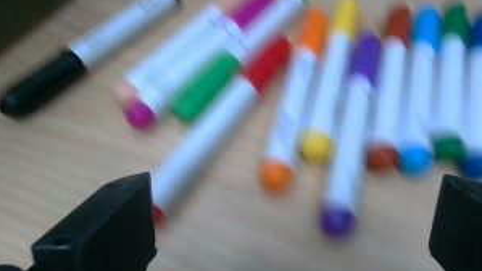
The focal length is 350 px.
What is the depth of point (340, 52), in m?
0.199
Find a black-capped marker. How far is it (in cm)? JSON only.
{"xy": [37, 87], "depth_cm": 17.8}
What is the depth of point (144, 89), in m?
0.178
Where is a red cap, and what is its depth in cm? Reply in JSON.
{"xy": [271, 60], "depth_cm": 19.5}
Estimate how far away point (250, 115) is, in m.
0.190
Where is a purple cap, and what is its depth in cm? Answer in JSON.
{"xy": [368, 49], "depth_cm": 20.0}
